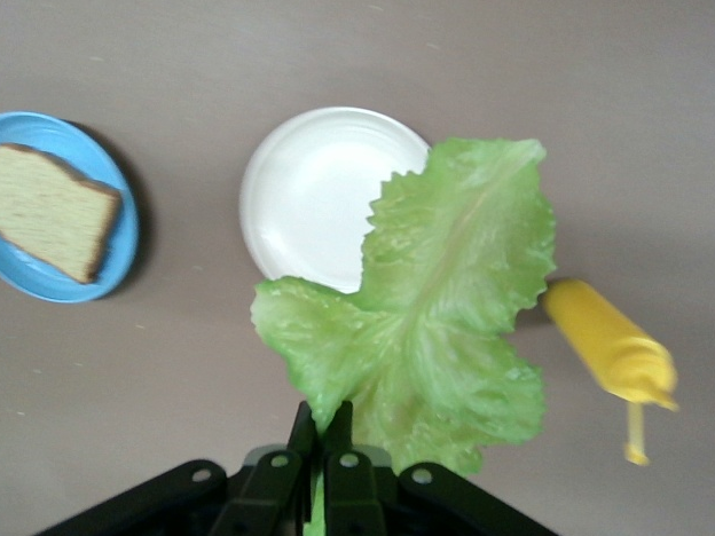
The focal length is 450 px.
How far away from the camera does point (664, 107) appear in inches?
14.84

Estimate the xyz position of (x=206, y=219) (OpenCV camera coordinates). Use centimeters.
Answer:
(-15.7, -5.1, 46.1)

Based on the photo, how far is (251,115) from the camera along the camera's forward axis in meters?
0.421

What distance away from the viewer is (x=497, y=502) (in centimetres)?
10.1

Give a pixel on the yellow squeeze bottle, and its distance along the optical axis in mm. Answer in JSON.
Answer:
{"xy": [612, 349], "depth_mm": 301}

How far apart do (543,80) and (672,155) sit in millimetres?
132

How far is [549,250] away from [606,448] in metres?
0.452

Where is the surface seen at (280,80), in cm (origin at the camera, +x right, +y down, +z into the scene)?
(-7.2, -17.3, 40.8)

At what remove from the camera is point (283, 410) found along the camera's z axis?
1.723 feet

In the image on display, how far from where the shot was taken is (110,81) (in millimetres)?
428

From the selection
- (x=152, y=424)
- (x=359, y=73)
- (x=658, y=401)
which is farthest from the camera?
(x=152, y=424)

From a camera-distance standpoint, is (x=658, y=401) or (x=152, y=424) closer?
(x=658, y=401)

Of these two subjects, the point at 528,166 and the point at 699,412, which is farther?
the point at 699,412

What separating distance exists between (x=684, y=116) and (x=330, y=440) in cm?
42.1

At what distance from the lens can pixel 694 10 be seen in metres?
0.354

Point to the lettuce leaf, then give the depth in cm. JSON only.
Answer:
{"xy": [441, 317], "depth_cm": 14.9}

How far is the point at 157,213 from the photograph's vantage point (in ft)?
1.528

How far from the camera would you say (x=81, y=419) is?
1.861 ft

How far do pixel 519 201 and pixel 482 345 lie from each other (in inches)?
1.93
